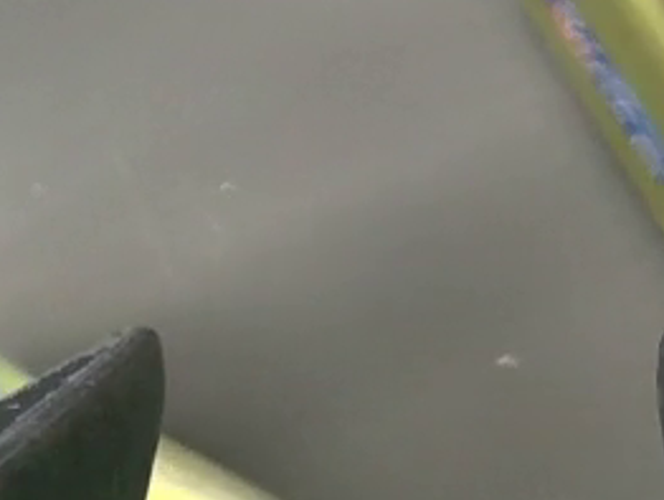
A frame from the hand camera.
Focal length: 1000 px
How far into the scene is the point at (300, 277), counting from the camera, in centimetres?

About 46.2 cm.

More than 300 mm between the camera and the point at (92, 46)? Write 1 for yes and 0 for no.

1

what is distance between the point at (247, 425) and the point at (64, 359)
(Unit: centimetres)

I'd say 9.0 cm.

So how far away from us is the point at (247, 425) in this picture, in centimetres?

44.3 cm.

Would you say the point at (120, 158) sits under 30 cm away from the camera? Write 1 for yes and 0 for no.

0

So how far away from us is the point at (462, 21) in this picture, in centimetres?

About 49.6 cm from the camera.

